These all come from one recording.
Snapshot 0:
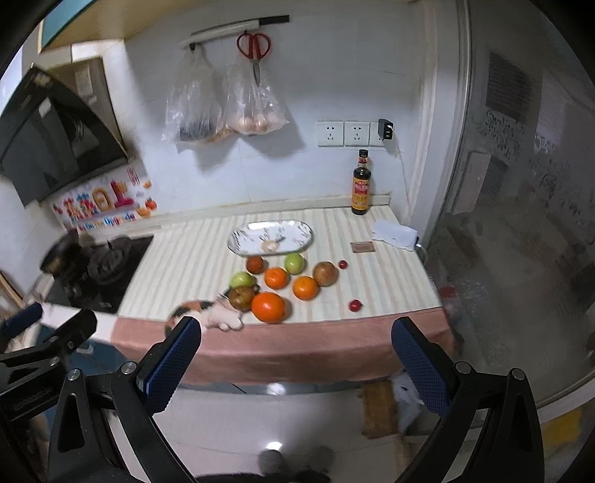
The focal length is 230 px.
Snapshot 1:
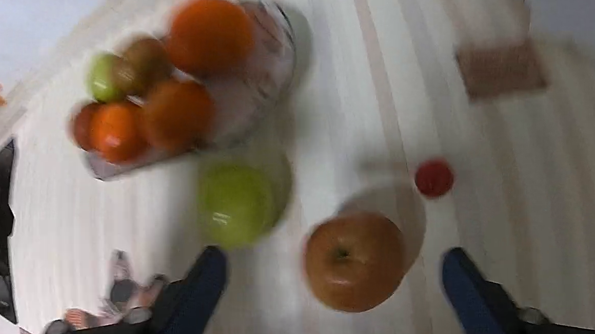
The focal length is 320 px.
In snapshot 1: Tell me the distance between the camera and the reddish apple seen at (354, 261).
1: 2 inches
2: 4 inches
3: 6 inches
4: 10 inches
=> 3
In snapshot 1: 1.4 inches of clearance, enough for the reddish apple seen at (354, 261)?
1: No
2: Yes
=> 1
